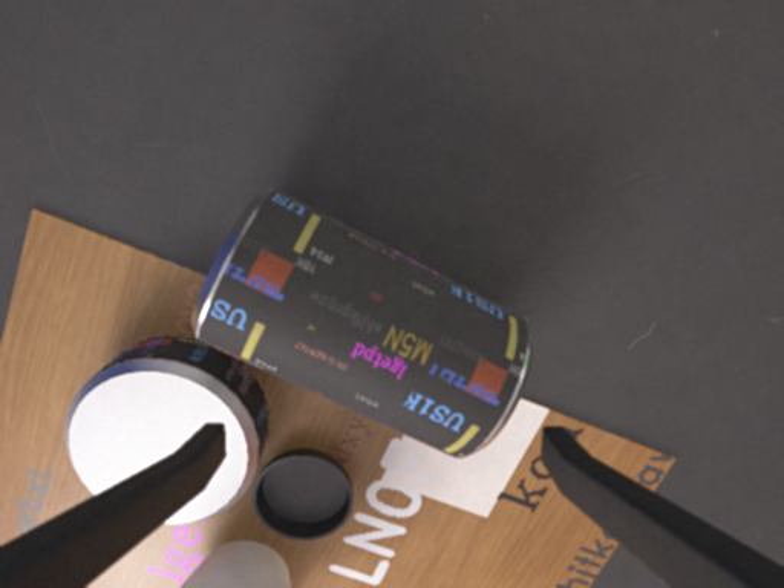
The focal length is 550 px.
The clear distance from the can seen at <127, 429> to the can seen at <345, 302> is 0.7 inches.
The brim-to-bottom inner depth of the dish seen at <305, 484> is 0.4 inches.
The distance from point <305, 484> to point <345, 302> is 5.4 inches.
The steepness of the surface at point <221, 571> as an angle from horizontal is 77 deg.
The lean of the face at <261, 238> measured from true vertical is 50 deg.
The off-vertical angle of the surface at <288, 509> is 89 deg.
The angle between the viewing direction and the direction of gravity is 18 deg.
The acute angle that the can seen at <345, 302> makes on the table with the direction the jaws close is 27 deg.
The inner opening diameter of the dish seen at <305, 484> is 1.9 inches.
